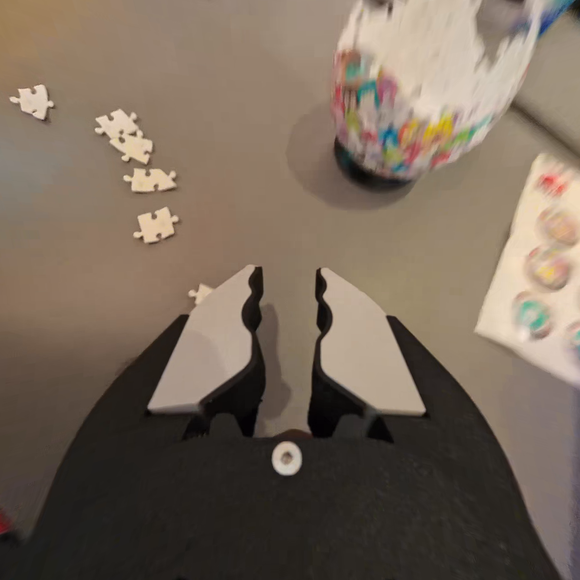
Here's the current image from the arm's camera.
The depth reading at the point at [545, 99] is 280 mm.
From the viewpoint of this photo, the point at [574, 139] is 273 mm away.
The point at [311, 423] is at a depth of 199 mm.
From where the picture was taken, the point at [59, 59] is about 246 mm away.
